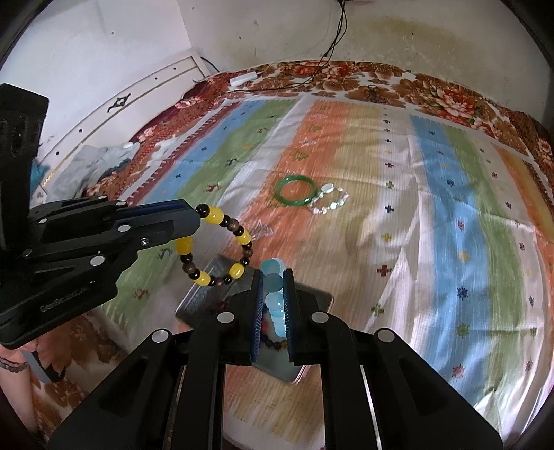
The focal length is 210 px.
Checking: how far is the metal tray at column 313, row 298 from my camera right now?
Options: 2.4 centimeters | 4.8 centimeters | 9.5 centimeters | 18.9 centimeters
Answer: 9.5 centimeters
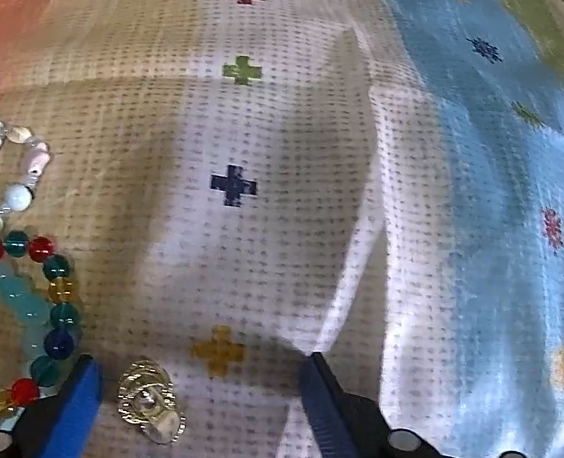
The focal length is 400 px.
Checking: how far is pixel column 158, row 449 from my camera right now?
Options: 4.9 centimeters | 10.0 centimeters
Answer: 10.0 centimeters
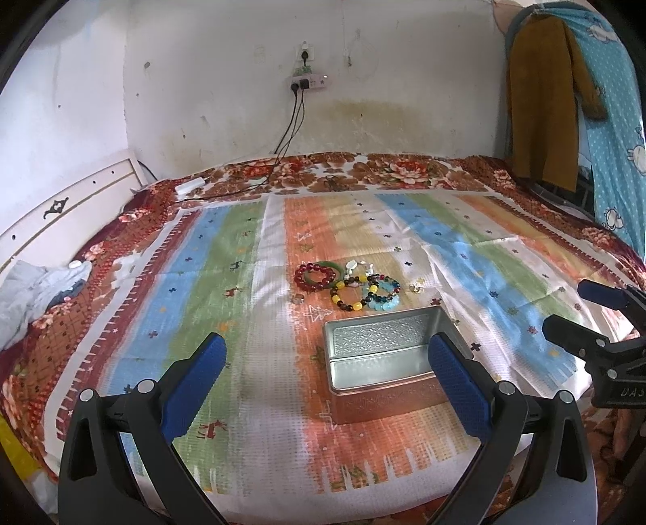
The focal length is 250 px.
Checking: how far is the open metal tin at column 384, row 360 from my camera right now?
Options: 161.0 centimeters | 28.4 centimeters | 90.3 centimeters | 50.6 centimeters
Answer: 28.4 centimeters
